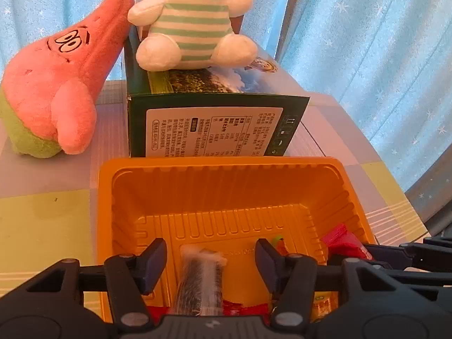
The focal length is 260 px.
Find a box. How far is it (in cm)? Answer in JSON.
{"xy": [214, 110], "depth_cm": 25.7}
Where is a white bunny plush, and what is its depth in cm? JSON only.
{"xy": [190, 2], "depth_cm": 19.4}
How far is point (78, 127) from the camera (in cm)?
24.9
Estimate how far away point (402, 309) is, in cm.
5.3
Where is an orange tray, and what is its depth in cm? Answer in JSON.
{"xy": [219, 204], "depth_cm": 29.2}
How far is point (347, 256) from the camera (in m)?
0.174
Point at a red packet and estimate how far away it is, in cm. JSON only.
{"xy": [343, 242], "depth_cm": 17.8}
